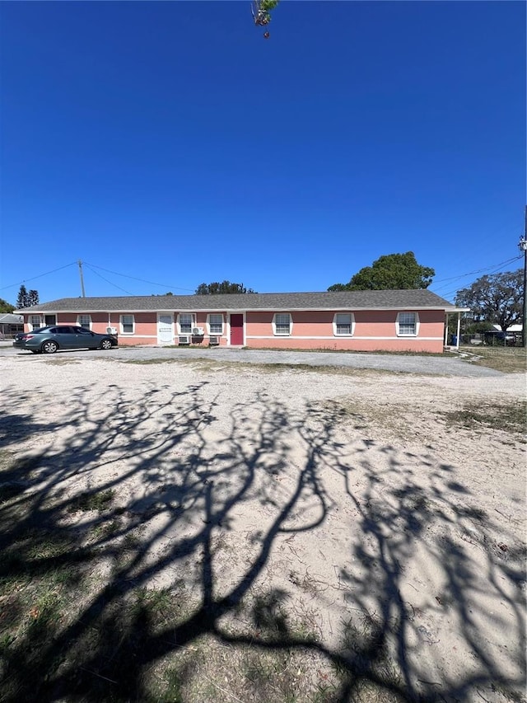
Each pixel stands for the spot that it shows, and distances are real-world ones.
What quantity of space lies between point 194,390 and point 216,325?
15562 mm

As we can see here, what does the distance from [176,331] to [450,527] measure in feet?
71.5

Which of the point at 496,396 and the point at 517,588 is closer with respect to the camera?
the point at 517,588

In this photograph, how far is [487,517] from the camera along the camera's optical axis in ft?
8.64

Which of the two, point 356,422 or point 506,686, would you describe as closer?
point 506,686

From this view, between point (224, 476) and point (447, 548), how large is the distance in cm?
192

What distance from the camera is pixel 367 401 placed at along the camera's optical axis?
633 centimetres

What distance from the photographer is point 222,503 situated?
2.78 meters

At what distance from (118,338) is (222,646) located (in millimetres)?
24426

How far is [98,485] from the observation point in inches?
119

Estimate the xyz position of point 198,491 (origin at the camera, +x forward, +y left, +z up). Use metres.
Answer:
(2.96, 0.59, -1.26)

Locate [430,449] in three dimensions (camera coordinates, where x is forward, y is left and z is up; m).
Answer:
(3.92, -1.99, -1.17)

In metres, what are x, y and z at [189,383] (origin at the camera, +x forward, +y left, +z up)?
(7.93, 1.78, -0.77)

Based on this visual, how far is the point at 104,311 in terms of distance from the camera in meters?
23.6

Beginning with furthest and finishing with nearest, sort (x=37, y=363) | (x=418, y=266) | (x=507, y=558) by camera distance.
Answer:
(x=418, y=266) > (x=37, y=363) > (x=507, y=558)

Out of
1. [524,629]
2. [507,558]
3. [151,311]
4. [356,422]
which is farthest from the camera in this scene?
[151,311]

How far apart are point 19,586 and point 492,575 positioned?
282 centimetres

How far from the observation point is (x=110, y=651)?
1.53 m

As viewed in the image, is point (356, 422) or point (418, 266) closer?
point (356, 422)

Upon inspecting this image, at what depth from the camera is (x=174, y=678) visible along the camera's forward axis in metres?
1.43

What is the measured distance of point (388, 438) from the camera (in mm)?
4258

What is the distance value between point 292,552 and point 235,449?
5.77ft

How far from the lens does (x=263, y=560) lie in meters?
2.15
